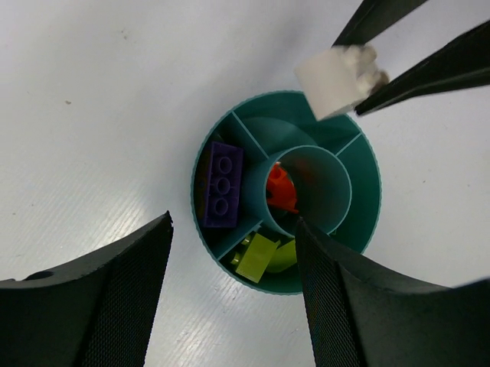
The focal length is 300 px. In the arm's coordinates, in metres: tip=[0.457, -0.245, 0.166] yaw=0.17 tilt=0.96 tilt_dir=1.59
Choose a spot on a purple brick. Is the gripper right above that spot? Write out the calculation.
Purple brick: pixel (223, 184)
Where the gripper would land: (214, 214)
Offset right in the image ≈ 0.007 m
Offset up in the image ≈ 0.023 m
Image right, in the arm's axes = (cos(yaw), sin(yaw)) = (cos(0.17), sin(0.17)) = (0.986, 0.169)
Image up, in the arm's axes = (-sin(yaw), cos(yaw)) = (-0.169, 0.986)
Move = offset right × image right + offset up × image up = 0.007 × (0.986, 0.169) + 0.023 × (-0.169, 0.986) = (0.003, 0.024) m
Goal = tip + move = (0.457, -0.245) + (0.003, 0.024) = (0.460, -0.221) m
Length of the move = √(0.003² + 0.024²) = 0.024 m
Lined up (within 0.02 m)? 0.024 ≥ 0.02, so no
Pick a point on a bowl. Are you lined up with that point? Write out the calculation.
Bowl: pixel (359, 145)
Where the gripper would land: (214, 214)
Offset right in the image ≈ 0.114 m
Offset up in the image ≈ 0.056 m
Image right, in the arm's axes = (cos(yaw), sin(yaw)) = (cos(0.17), sin(0.17)) = (0.986, 0.169)
Image up, in the arm's axes = (-sin(yaw), cos(yaw)) = (-0.169, 0.986)
Move = offset right × image right + offset up × image up = 0.114 × (0.986, 0.169) + 0.056 × (-0.169, 0.986) = (0.103, 0.074) m
Goal = tip + move = (0.457, -0.245) + (0.103, 0.074) = (0.560, -0.171) m
Length of the move = √(0.103² + 0.074²) = 0.127 m
Lined up (within 0.02 m)? 0.127 ≥ 0.02, so no
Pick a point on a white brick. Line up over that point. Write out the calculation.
White brick: pixel (341, 80)
Where the gripper would land: (214, 214)
Offset right in the image ≈ 0.054 m
Offset up in the image ≈ 0.073 m
Image right, in the arm's axes = (cos(yaw), sin(yaw)) = (cos(0.17), sin(0.17)) = (0.986, 0.169)
Image up, in the arm's axes = (-sin(yaw), cos(yaw)) = (-0.169, 0.986)
Move = offset right × image right + offset up × image up = 0.054 × (0.986, 0.169) + 0.073 × (-0.169, 0.986) = (0.041, 0.081) m
Goal = tip + move = (0.457, -0.245) + (0.041, 0.081) = (0.498, -0.164) m
Length of the move = √(0.041² + 0.081²) = 0.091 m
Lined up to begin with (within 0.02 m)? 0.091 ≥ 0.02, so no
